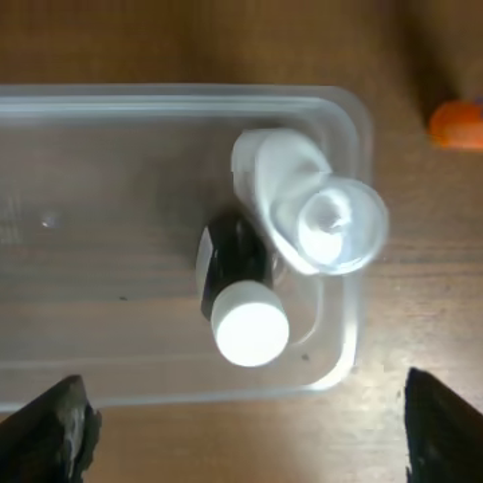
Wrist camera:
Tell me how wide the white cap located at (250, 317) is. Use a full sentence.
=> The estimated width of the white cap located at (250, 317) is 3.0 cm.
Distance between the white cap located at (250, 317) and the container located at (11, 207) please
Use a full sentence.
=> The vector from the white cap located at (250, 317) to the container located at (11, 207) has a length of 17.3 cm.
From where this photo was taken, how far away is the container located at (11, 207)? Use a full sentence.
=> Measured from the camera, the container located at (11, 207) is 26.5 cm away.
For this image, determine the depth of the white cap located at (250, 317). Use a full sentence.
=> The z-distance from the camera to the white cap located at (250, 317) is 17.9 cm.
